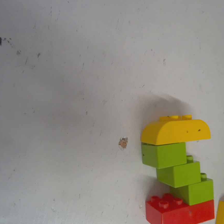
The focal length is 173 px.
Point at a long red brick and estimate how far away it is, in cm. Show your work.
Pixel: (179, 216)
Endpoints: (146, 218), (214, 203)
Apparent size = √((214 − 146)² + (218 − 203)²) = 70 px
Real size ≈ 7.1 cm
Distance from the camera = focal length × real size / apparent size = 173 × 7.1 / 70 = 17.5 cm
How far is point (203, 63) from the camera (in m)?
0.22
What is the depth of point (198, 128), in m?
0.17
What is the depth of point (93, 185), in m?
0.17
